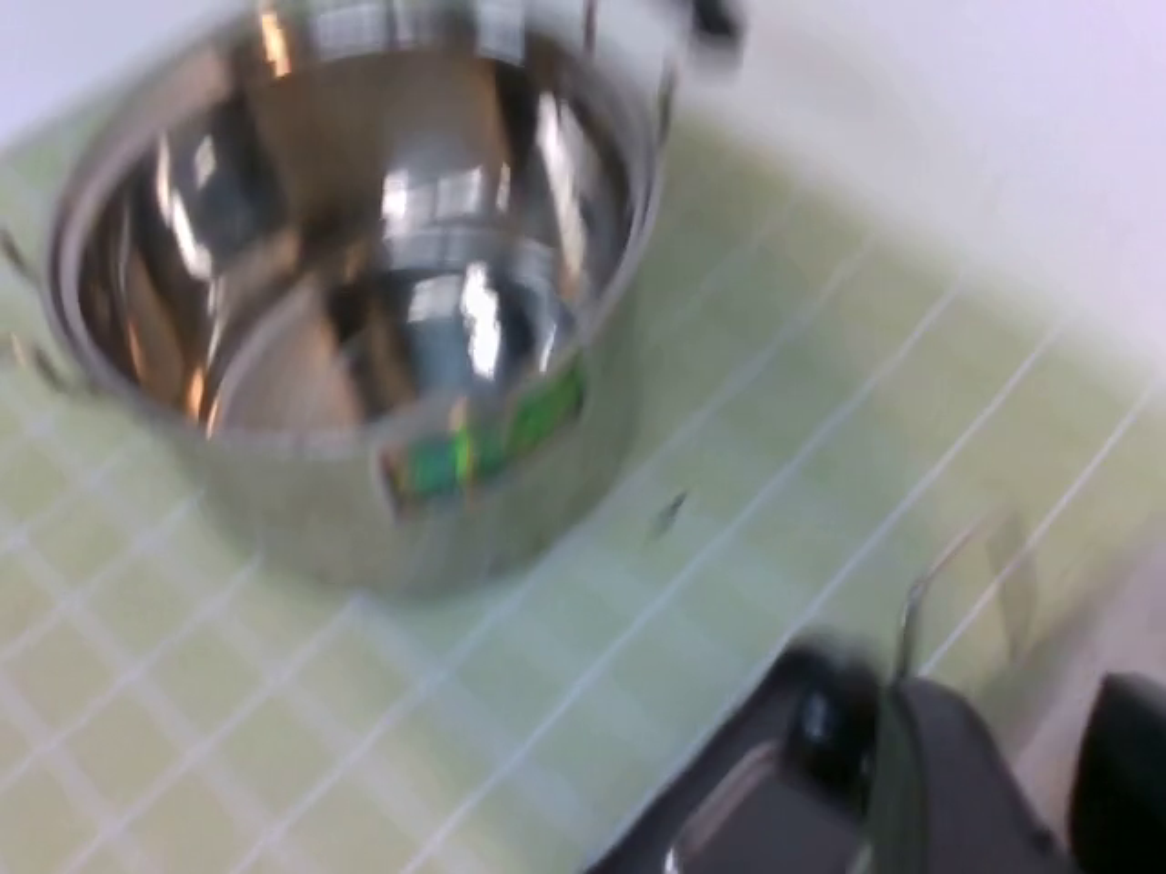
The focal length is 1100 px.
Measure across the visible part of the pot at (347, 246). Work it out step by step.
Real size ≈ 22.1 cm
Edges: (49, 244), (632, 312)
Size in the image = √((632 - 49)² + (312 - 244)²) = 587 px
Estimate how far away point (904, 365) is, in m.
0.525
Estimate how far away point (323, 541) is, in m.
0.423
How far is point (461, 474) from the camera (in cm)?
39.7
